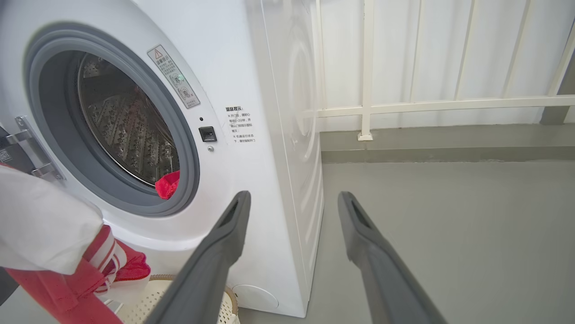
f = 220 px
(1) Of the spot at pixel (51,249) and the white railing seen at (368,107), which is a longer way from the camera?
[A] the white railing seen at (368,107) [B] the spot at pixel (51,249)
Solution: [A] the white railing seen at (368,107)
